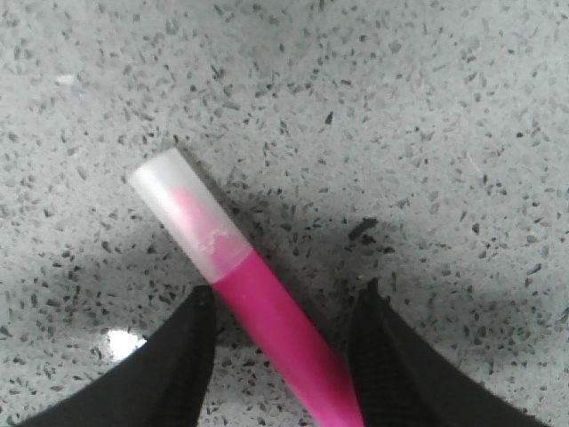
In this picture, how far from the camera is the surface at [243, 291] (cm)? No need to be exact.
11 centimeters.
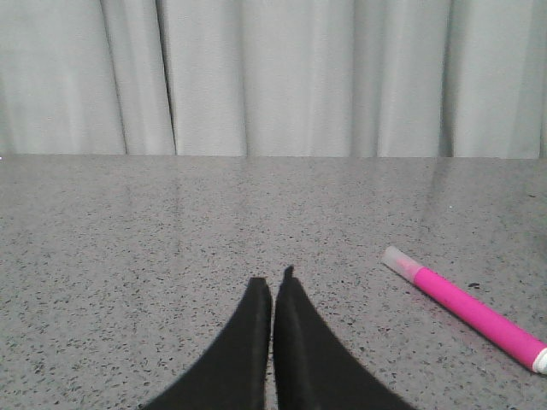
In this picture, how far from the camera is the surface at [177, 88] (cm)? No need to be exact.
58 centimeters.
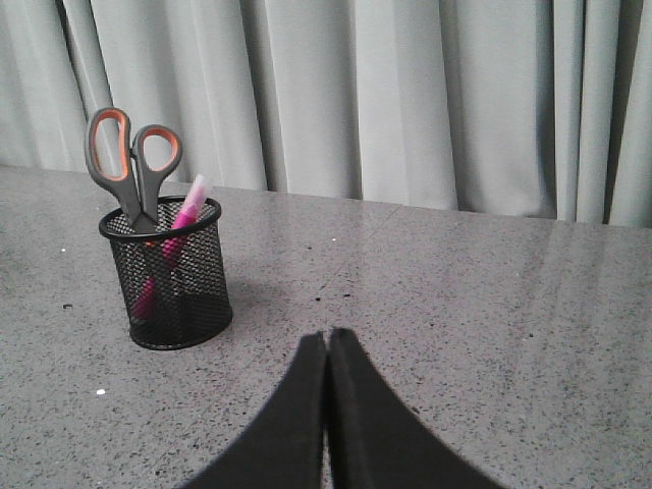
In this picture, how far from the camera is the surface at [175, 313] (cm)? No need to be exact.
37 centimeters.
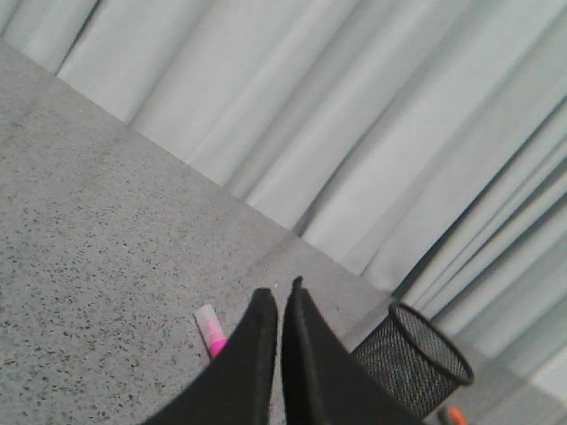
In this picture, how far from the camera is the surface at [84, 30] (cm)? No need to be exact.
53 centimeters.
